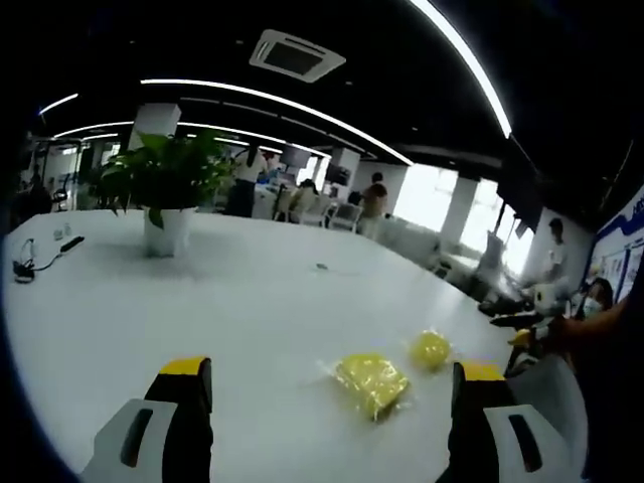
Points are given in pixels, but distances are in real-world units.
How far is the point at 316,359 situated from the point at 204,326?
0.604 feet

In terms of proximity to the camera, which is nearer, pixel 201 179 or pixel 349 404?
pixel 349 404

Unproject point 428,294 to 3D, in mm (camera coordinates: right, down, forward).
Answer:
(353, 117, 732)

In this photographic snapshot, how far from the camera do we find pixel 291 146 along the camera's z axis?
304.1cm

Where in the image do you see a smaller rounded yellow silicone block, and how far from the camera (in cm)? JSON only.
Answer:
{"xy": [430, 349], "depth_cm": 33.0}

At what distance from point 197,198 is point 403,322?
1.950 ft

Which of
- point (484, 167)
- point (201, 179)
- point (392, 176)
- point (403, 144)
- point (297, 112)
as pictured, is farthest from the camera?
point (392, 176)

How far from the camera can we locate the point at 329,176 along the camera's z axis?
11.880 ft

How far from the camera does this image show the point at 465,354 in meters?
0.402

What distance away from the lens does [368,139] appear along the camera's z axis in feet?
14.036

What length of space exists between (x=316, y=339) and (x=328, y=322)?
0.208ft

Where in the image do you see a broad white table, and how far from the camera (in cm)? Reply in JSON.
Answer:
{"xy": [201, 302], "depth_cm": 32.9}

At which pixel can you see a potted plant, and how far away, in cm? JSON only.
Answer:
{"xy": [166, 191], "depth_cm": 34.7}

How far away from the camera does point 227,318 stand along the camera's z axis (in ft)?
1.055

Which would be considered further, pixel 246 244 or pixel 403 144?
pixel 403 144

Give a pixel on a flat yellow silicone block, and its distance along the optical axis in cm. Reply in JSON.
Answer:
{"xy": [370, 382], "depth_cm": 23.2}

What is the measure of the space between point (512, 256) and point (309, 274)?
14.864 ft

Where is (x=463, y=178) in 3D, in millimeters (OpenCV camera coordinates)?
(3242, -2097, 4291)

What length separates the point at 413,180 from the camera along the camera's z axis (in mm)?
5380

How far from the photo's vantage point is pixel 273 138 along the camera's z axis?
18.305 ft

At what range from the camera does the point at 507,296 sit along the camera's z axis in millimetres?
749

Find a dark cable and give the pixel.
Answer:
(25, 270)
